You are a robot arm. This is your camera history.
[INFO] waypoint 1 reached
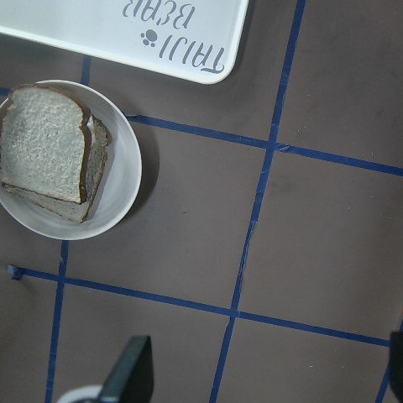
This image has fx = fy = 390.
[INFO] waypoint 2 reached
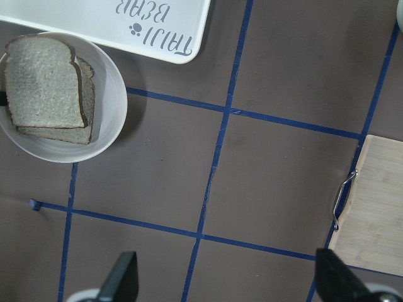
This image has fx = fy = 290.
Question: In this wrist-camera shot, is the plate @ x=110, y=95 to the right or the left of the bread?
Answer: Right.

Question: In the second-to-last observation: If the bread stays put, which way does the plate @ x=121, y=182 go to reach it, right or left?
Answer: Left.

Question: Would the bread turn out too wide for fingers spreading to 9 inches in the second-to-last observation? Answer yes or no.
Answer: No.

